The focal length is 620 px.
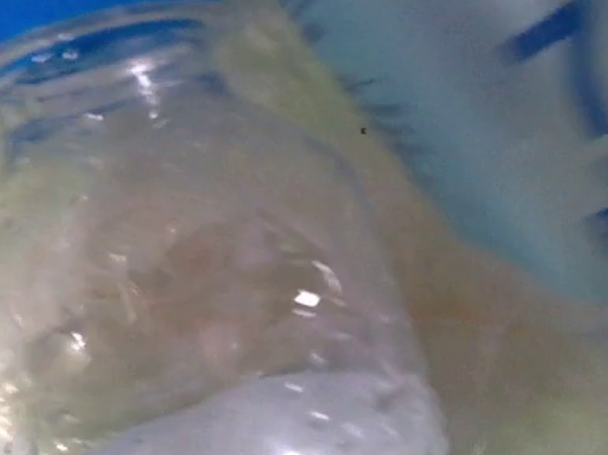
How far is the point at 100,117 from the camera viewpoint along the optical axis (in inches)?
2.54

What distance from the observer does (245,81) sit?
0.095 metres

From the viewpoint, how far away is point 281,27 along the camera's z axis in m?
0.094

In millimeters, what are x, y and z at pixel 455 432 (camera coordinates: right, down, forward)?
(28, 38, 113)

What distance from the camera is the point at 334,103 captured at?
0.097m

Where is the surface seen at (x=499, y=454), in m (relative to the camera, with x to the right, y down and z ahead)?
(0.037, 0.042, 0.115)

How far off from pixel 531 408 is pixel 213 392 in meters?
0.081

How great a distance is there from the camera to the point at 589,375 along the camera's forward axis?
11.3 cm

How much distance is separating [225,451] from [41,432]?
0.054 ft

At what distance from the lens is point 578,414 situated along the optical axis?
114 millimetres

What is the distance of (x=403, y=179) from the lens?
0.332ft

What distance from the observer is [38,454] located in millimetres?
51

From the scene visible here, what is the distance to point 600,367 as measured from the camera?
11.2 cm

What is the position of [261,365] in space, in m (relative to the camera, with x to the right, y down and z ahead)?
(-0.004, 0.012, 0.053)
